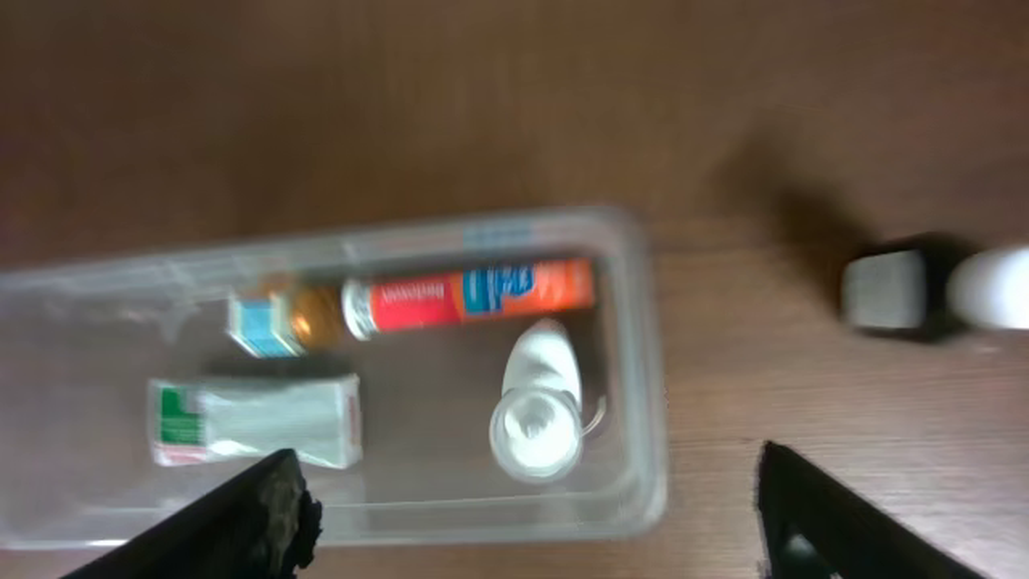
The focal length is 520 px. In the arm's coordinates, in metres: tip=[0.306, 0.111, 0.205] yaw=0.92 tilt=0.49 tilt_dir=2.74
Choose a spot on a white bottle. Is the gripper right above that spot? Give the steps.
White bottle: pixel (537, 415)
Going straight down, the gripper lands at: (546, 394)
Gap right in the image: about -0.004 m
Gap up in the image: about -0.008 m
Image right, in the arm's axes = (cos(yaw), sin(yaw)) = (cos(0.92), sin(0.92)) = (0.606, 0.796)
Image up, in the arm's axes = (-sin(yaw), cos(yaw)) = (-0.796, 0.606)
Move = gap right * image right + gap up * image up = -0.004 * (0.606, 0.796) + (-0.008) * (-0.796, 0.606) = (0.004, -0.008) m
Goal = tip + move = (0.306, 0.111) + (0.004, -0.008) = (0.310, 0.103) m
Distance to move = sqrt(0.004^2 + (-0.008)^2) = 0.009 m
Lined up (within 0.02 m)? 0.009 < 0.02, so yes
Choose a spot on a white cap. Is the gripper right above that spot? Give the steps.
White cap: pixel (988, 288)
Going straight down, the gripper lands at: (546, 394)
Gap right in the image: about 0.159 m
Gap up in the image: about 0.039 m
Image right, in the arm's axes = (cos(yaw), sin(yaw)) = (cos(0.92), sin(0.92)) = (0.606, 0.796)
Image up, in the arm's axes = (-sin(yaw), cos(yaw)) = (-0.796, 0.606)
Move = gap right * image right + gap up * image up = 0.159 * (0.606, 0.796) + 0.039 * (-0.796, 0.606) = (0.065, 0.150) m
Goal = tip + move = (0.306, 0.111) + (0.065, 0.150) = (0.371, 0.261) m
Distance to move = sqrt(0.065^2 + 0.150^2) = 0.163 m
Lined up (within 0.02 m)? 0.163 >= 0.02, so no
